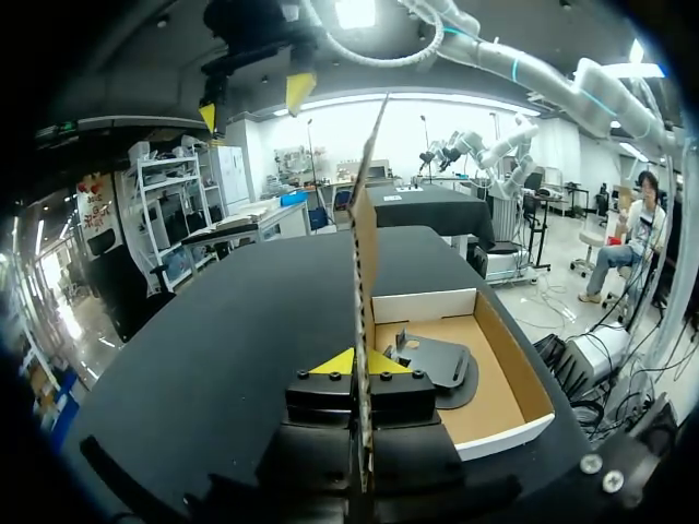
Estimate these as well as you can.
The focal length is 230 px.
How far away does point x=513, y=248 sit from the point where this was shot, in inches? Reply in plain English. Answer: The distance from the camera to point x=513, y=248 is 59.3 inches.
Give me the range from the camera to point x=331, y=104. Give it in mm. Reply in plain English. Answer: Point x=331, y=104 lies at roughly 3678 millimetres from the camera.
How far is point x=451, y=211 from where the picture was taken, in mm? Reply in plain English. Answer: The estimated depth of point x=451, y=211 from the camera is 1133 millimetres.
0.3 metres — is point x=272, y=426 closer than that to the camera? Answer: Yes
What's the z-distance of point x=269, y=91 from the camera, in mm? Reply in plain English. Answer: Looking through the camera, point x=269, y=91 is about 3133 millimetres away.
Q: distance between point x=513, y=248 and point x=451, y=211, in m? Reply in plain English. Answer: As the crow flies, point x=513, y=248 to point x=451, y=211 is 0.817 metres.
